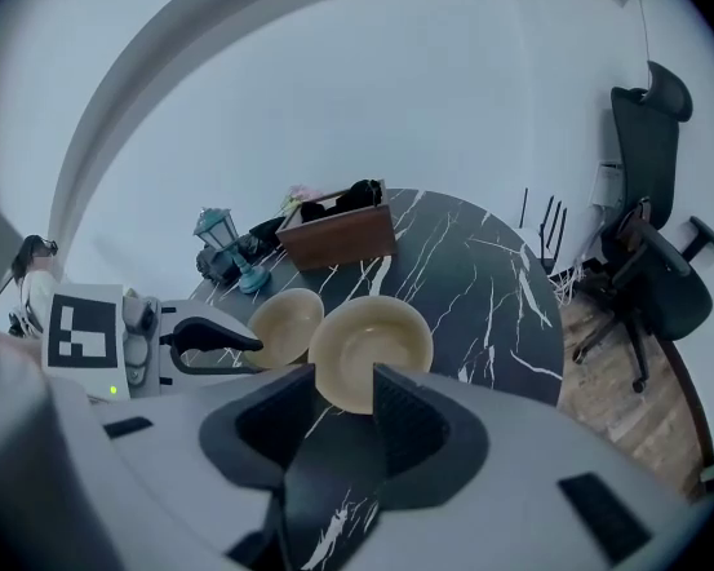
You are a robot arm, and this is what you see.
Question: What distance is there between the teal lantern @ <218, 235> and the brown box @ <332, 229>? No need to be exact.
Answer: 206 mm.

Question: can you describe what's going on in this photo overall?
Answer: a gripper with black fingers is reaching over a dark round table with white marble-like veins, with beige bowls right in front of it. a teal lantern and an open wooden box with dark stuff inside sit further back, and another gripper with a black and white marker comes in from the left. there's a black office chair on the right and plain white walls behind.

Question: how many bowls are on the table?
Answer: two bowls

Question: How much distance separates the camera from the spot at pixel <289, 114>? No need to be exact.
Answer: 423 mm.

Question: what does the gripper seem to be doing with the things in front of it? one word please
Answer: grasping

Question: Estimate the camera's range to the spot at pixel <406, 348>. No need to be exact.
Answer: 200 mm.

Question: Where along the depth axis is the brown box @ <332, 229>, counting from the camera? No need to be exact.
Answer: 301 mm.

